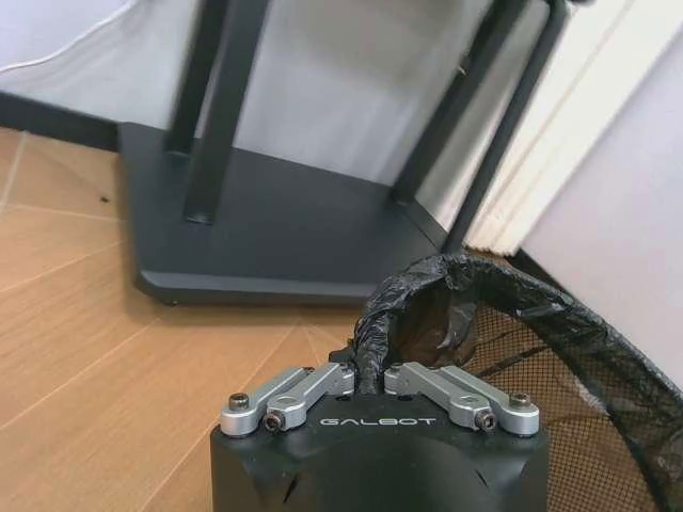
1. closer to camera: the surface at x=145, y=432 or the surface at x=241, y=262?
The surface at x=145, y=432.
2. closer to camera: the surface at x=251, y=372 or the surface at x=352, y=46?
The surface at x=251, y=372.
3. closer to camera: the surface at x=133, y=142 or the surface at x=381, y=209?
The surface at x=133, y=142.
4. How far is the surface at x=302, y=112 located from the surface at x=251, y=372? I need it in meters. A rough figure will do.
Approx. 0.60 meters.
5. Say the depth of the surface at x=302, y=112. I need it in meters. A rough figure will do.
Approx. 0.91 meters.
6. Taking depth into account, what's the distance between the surface at x=145, y=432 and the surface at x=133, y=142? I need it in meters. A rough figure will do.
Approx. 0.48 meters.
